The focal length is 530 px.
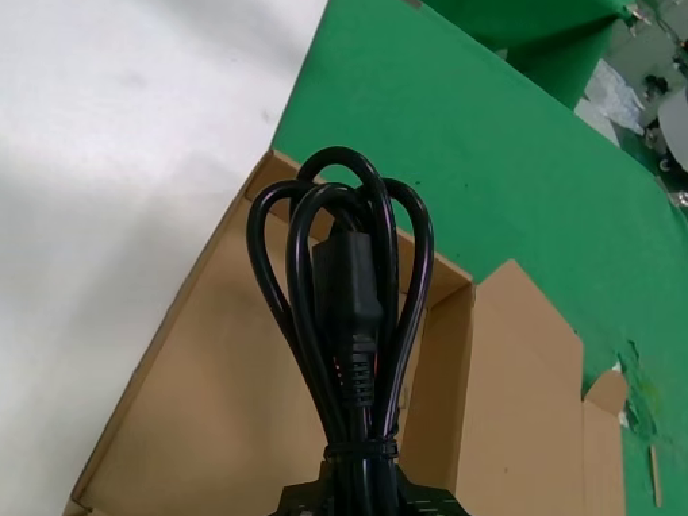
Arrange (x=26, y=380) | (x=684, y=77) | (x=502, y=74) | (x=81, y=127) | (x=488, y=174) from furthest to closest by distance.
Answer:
(x=684, y=77) → (x=502, y=74) → (x=488, y=174) → (x=81, y=127) → (x=26, y=380)

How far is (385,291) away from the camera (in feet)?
0.48

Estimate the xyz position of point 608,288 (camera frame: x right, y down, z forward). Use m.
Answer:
(0.296, 0.034, 0.594)

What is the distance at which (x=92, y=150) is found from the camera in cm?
33.9

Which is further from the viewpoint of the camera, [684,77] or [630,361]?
[684,77]

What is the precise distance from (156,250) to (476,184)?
1.136ft

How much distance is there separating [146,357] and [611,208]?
617 mm

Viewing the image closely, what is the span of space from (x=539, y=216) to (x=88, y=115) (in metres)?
0.46

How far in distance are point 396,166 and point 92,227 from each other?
280 millimetres

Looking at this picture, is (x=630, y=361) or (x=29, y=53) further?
(x=630, y=361)

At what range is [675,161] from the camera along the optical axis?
2.78 m

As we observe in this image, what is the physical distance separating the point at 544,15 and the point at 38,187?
1111 mm

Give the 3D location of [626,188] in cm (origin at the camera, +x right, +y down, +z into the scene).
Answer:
(38.9, -9.5, 73.8)

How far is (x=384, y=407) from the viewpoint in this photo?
0.440ft

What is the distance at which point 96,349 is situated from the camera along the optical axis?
282 mm

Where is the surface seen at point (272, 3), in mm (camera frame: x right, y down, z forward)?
(-69, -245, 518)

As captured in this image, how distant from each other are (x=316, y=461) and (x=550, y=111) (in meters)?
0.60

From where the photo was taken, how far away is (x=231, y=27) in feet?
1.54

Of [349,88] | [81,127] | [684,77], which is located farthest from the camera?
[684,77]

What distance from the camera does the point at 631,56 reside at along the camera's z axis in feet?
11.53

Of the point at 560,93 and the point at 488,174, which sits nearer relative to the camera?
the point at 488,174

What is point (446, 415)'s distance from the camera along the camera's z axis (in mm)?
343

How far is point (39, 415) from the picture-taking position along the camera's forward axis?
0.25 meters
